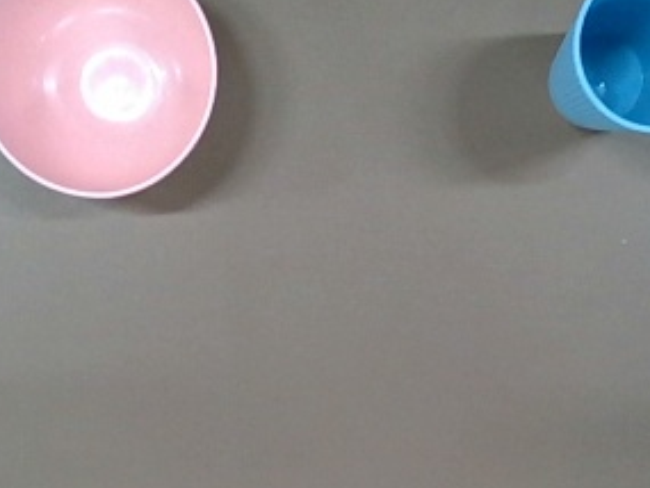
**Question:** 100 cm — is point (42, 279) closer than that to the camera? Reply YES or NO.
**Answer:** YES

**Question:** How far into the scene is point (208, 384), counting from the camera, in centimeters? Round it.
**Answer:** 55 cm or so.

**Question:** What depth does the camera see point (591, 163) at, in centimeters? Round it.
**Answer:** Roughly 54 cm from the viewpoint.

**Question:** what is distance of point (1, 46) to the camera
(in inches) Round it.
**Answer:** I'd estimate 20 in.

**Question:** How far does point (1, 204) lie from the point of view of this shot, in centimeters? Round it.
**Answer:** 55 cm or so.

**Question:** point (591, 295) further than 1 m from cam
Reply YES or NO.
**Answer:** NO

